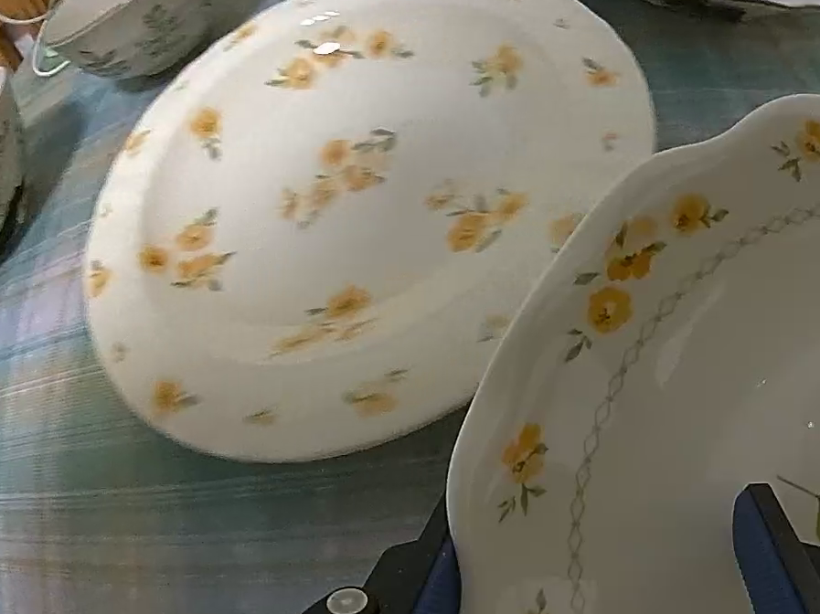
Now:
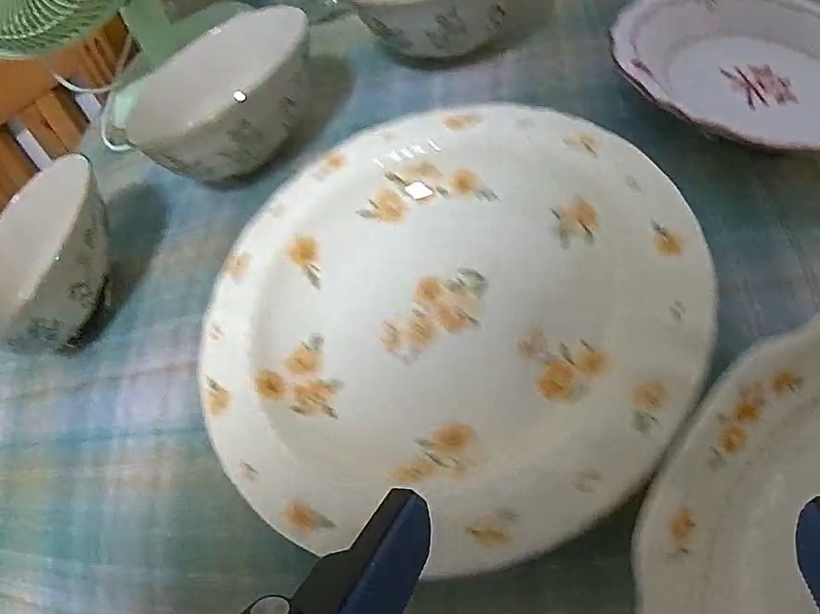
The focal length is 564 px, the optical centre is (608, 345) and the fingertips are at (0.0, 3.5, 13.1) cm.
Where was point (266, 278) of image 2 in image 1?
[162, 152]
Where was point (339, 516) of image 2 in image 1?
[210, 393]
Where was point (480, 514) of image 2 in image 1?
[363, 379]
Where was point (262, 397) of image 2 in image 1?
[144, 273]
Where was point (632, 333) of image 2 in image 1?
[554, 170]
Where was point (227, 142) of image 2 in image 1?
[140, 29]
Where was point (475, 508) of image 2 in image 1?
[358, 372]
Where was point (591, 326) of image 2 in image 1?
[510, 171]
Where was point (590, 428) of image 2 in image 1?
[499, 273]
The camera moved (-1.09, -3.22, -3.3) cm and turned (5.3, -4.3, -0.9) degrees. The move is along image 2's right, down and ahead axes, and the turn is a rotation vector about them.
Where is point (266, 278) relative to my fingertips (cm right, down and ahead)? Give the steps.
In image 1: (162, 152)
Lens distortion: too large to triangulate
Depth ≈ 20.5 cm
Right of the camera ≈ -14.5 cm
Down from the camera ≈ -2.8 cm
Offset = (right, down, depth) - fingertips = (-14.5, -2.8, 20.5) - (0.0, 3.5, 13.1) = (-14.5, -6.3, 7.4) cm
Would the fingertips close on that exact spot? no
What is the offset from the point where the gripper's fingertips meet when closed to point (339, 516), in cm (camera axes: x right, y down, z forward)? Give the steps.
In image 1: (210, 393)
Lens distortion: too large to triangulate
Depth ≈ 15.9 cm
Right of the camera ≈ -8.6 cm
Down from the camera ≈ 5.4 cm
Offset = (right, down, depth) - fingertips = (-8.6, 5.4, 15.9) - (0.0, 3.5, 13.1) = (-8.6, 1.9, 2.8) cm
Would the fingertips close on that exact spot? no
